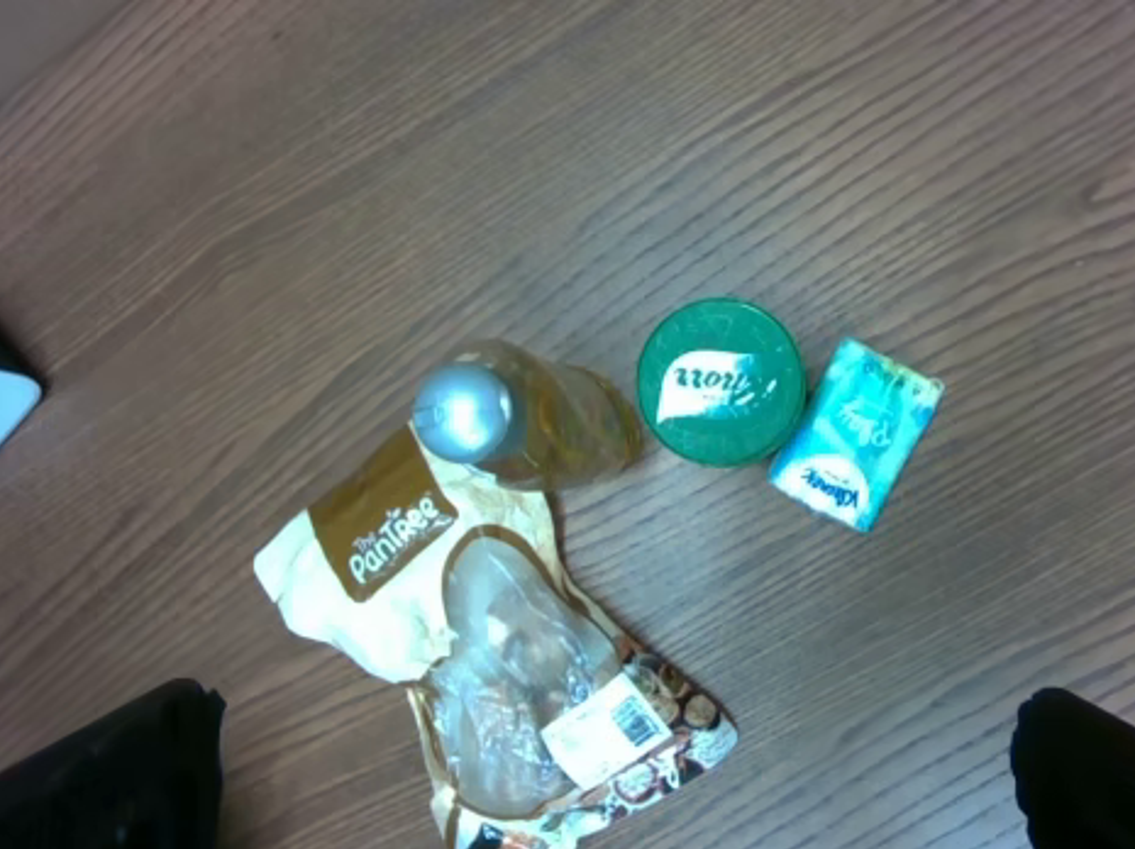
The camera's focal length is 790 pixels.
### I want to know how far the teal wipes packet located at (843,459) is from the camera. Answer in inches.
13.8

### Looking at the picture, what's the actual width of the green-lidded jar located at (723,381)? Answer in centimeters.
6.3

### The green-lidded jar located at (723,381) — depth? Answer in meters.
0.299

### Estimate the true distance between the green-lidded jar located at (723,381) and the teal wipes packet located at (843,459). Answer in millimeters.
85

